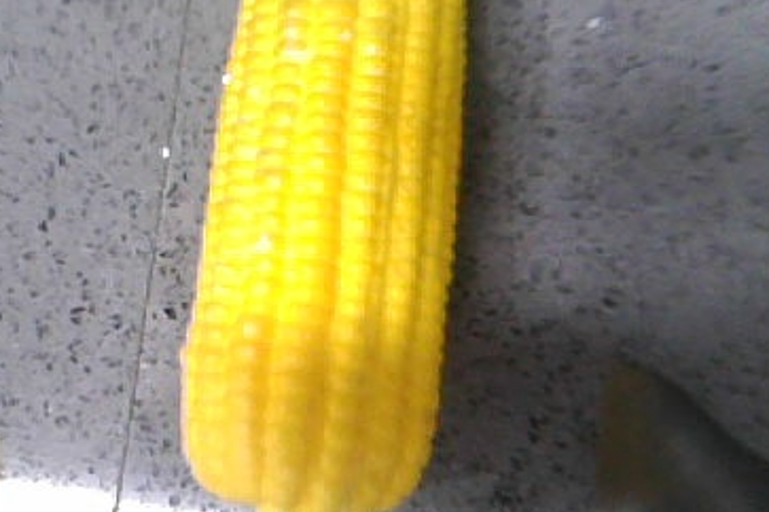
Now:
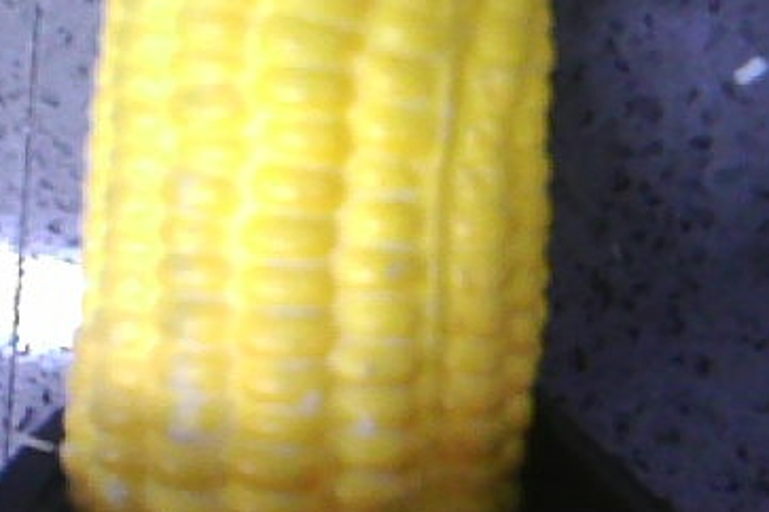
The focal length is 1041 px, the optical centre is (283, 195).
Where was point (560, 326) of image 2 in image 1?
[475, 112]
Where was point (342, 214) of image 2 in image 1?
out of view
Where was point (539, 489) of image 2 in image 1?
on the gripper
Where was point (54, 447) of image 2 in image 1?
on the gripper
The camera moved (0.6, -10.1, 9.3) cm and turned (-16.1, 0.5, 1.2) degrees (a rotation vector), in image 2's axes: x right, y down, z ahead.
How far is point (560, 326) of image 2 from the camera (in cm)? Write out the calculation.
Same point in image 1: (475, 112)
Lens distortion: small
Without the rotation = (475, 112) rotated by (16.1, -0.5, -1.2) degrees = (473, -201)
Disparity in y = -201 - 326 = -527 px
Pixels from centre = -201 - 195 = -396 px
Depth = (focal length × move down - pixels from centre × move ahead) / disparity = (1041 × (-10.1) - (-396) × 9.3) / (-527) = (-10514.1 - (-3682.8)) / (-527) = -6831.3 / (-527) = 13.0 cm
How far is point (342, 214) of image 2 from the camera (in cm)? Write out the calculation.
Same point in image 1: out of view, so can't triangulate
Depth ≈ 8.7 cm
